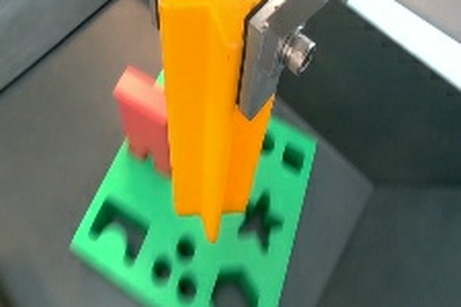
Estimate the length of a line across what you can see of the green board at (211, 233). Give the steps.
True span ≈ 23.8 cm
Opposite edges: (90, 204), (289, 253)
Apparent span = √((289 - 90)² + (253 - 204)²) = 205 px
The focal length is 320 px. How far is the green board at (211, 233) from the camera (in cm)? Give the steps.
Depth = focal length × true span / apparent span = 320 × 23.8 / 205 = 37.2 cm
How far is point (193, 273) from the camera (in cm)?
35.5
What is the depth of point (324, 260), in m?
0.412
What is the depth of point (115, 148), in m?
0.470
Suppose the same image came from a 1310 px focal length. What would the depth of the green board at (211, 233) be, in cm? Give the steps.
Depth = focal length × true span / apparent span = 1310 × 23.8 / 205 = 152.1 cm
